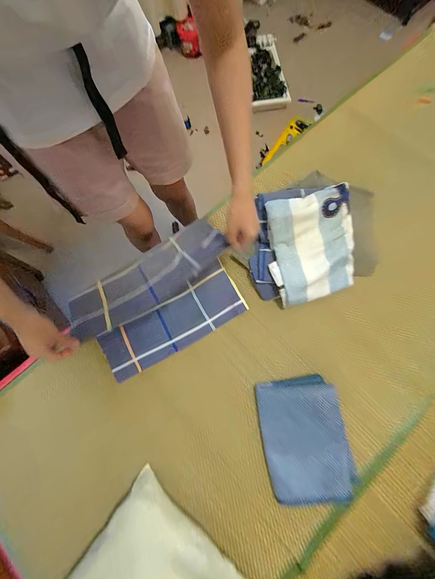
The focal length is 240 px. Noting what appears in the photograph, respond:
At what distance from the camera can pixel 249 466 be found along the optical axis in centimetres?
55.5

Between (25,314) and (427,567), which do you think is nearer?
(25,314)

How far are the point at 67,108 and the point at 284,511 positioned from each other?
862mm

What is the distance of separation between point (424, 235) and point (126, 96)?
4.166 feet

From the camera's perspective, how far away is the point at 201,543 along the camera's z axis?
480mm

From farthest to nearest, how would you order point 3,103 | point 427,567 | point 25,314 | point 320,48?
1. point 320,48
2. point 427,567
3. point 25,314
4. point 3,103

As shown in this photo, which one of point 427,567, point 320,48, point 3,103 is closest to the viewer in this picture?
point 3,103

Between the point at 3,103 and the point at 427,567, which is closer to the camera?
the point at 3,103

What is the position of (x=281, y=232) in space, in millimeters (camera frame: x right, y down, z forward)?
(161, -143, 606)

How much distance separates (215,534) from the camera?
514mm

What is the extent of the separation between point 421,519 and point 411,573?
0.310 feet

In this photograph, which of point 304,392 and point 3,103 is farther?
point 304,392

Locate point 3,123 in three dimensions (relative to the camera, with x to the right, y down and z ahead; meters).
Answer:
(-0.316, -0.246, 0.359)

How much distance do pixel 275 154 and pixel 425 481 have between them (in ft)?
4.64

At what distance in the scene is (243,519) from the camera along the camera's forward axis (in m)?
0.53

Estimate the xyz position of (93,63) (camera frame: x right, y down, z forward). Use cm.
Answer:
(-18.5, -33.7, 36.1)

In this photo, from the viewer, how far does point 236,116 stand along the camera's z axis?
38.1cm

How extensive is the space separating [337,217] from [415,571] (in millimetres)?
751

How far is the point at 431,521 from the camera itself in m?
0.51

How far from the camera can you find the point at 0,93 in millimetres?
336

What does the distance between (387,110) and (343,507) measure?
1.69 metres

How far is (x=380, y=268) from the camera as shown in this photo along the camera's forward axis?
1246 millimetres

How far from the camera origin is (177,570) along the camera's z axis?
0.44 meters
